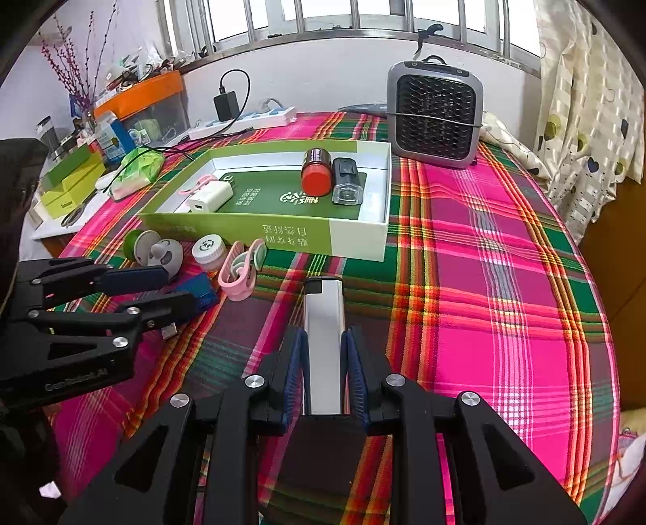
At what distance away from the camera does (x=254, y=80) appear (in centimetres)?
51.8

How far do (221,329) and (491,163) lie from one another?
40.1 cm

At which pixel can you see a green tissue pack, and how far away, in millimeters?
[136,170], 308 millimeters

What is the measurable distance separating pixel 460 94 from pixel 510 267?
0.19 m

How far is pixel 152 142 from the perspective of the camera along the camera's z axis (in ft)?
1.67

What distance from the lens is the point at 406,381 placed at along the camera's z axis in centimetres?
7.5

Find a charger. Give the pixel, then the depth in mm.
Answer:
(227, 106), 424 mm

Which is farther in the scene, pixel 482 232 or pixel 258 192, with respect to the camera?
pixel 258 192

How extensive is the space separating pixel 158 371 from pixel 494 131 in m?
0.56

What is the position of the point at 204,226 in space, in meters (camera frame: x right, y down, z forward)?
(-0.097, -0.037, 0.188)

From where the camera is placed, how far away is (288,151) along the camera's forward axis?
0.27 meters

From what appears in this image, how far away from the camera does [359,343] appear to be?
100 mm

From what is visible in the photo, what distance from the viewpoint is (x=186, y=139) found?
0.51 m

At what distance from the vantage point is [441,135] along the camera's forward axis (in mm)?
231

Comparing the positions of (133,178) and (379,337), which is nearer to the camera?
(379,337)

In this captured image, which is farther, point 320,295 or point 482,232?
point 482,232

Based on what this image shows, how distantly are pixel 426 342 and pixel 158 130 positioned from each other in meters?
0.76

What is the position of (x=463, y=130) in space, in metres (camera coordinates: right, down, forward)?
(0.162, -0.160, 0.215)

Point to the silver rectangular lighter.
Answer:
[325, 334]

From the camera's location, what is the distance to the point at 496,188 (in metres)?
0.23

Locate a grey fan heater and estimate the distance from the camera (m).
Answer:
(433, 117), 0.220 m
